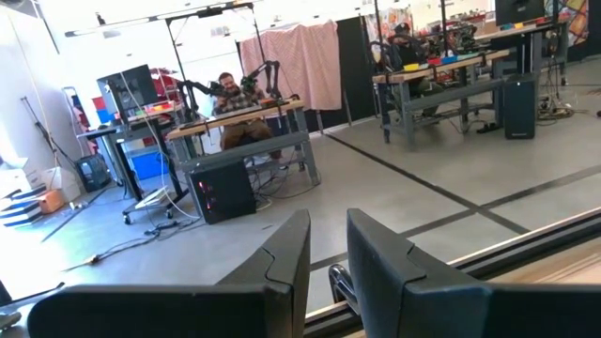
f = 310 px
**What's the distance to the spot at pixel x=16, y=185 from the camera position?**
4.35 metres.

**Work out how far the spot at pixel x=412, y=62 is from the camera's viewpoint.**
3.40 metres.

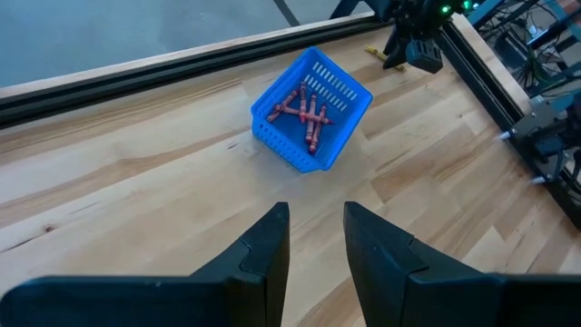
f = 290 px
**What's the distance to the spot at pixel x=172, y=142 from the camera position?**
0.34 metres.

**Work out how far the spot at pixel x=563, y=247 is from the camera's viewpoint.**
0.53 metres.

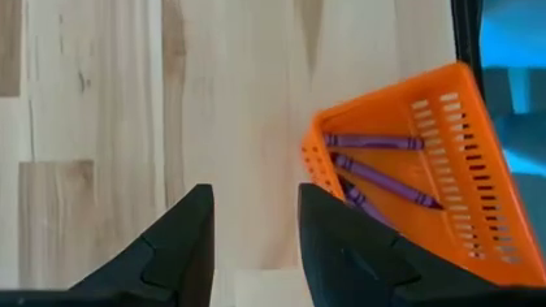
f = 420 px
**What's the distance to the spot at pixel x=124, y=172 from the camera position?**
0.26 metres.

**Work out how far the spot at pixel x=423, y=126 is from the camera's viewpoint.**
0.32 metres.

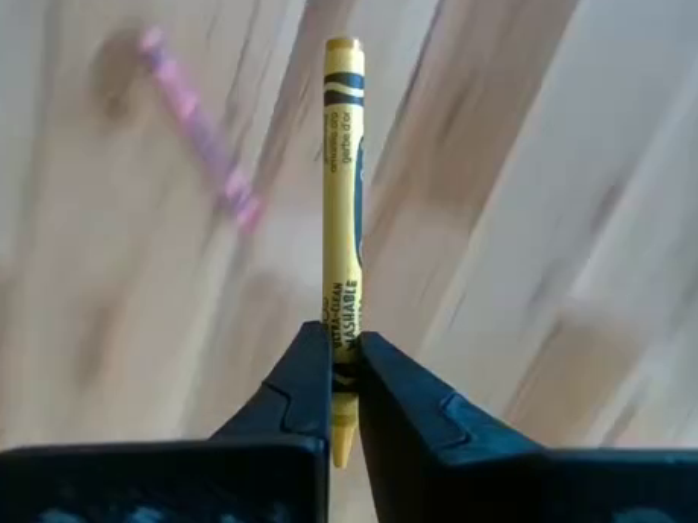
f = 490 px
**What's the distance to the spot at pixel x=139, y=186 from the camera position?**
0.20 metres.

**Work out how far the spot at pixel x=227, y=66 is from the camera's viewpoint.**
0.18 metres.

